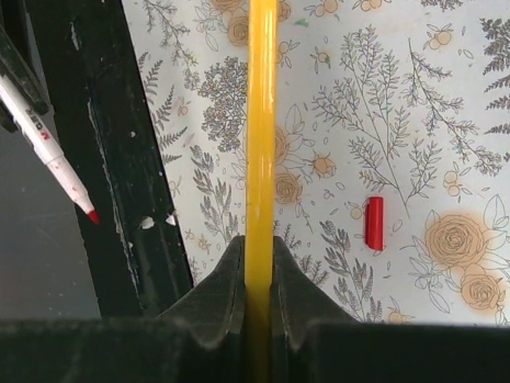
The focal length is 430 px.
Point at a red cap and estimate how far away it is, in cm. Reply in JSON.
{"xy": [376, 204], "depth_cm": 34.0}
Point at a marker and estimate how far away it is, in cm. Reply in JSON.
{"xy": [27, 122], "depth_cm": 18.7}
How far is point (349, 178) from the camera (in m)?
0.353
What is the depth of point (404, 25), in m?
0.333
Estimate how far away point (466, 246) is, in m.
0.321
